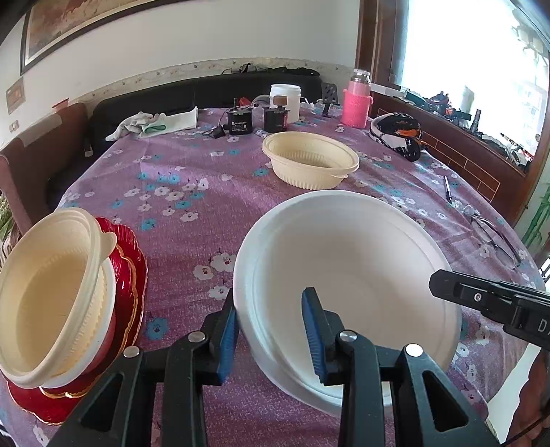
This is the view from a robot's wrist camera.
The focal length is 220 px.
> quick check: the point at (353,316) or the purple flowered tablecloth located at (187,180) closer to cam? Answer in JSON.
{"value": "point at (353,316)"}
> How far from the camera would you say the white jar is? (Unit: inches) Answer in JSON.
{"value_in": 21.7}
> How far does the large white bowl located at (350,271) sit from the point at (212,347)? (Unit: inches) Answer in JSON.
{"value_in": 4.9}
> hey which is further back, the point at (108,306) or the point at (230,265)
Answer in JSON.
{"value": "point at (230,265)"}
